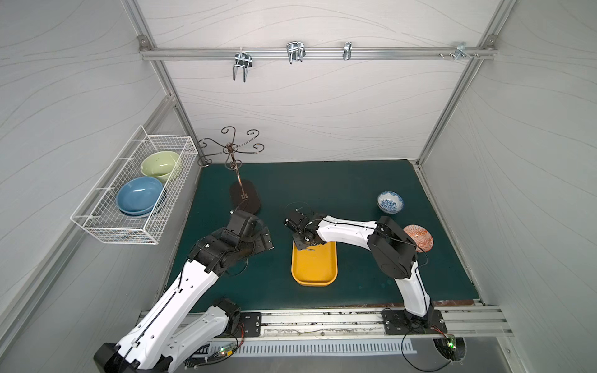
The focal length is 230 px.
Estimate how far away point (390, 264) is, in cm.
51.6
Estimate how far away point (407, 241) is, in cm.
55.3
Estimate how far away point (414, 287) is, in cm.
57.7
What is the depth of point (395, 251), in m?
0.528
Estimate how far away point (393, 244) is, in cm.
56.2
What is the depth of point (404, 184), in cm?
115.2
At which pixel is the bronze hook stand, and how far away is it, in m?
(245, 197), 1.072 m
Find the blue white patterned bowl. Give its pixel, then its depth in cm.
(391, 202), 105.9 cm
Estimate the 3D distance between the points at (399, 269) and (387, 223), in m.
0.105
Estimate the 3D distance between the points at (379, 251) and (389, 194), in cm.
59.4
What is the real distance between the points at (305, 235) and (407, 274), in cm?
29.1
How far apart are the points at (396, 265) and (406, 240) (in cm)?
7.1
